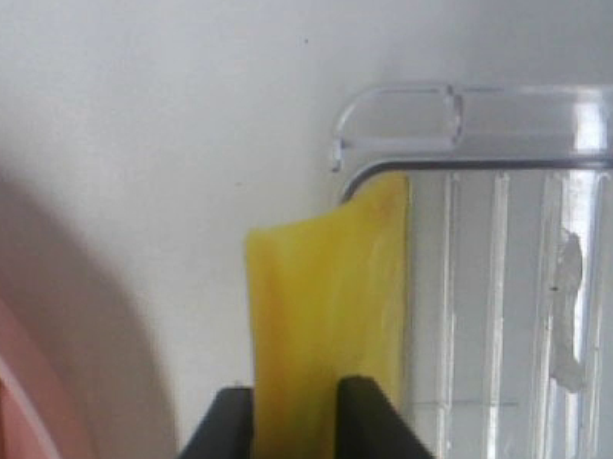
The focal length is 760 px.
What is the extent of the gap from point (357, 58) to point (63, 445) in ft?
0.339

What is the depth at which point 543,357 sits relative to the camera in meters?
0.183

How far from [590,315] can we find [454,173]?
0.153ft

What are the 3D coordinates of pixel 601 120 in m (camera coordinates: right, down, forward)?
(0.065, -0.024, 0.172)

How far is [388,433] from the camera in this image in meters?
0.098

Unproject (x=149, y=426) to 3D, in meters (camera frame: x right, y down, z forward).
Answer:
(-0.039, 0.048, 0.187)

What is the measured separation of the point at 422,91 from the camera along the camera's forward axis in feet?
0.560

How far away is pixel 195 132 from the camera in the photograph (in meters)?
0.172

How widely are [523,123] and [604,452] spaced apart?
3.24 inches

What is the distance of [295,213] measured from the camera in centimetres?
17.6

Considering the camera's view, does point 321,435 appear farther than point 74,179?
No

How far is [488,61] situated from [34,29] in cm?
10.0

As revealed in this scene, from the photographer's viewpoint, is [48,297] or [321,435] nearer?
[321,435]

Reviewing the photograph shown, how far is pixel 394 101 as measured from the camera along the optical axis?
6.74 inches

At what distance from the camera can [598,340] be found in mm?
182

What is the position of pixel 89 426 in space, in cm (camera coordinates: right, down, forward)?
(-5.3, 4.8, 18.5)

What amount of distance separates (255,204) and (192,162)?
1.7 centimetres

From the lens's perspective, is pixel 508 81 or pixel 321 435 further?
pixel 508 81

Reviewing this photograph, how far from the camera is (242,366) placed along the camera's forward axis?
7.23 inches

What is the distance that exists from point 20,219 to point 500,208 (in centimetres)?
11.0

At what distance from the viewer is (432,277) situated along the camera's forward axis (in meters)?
0.179
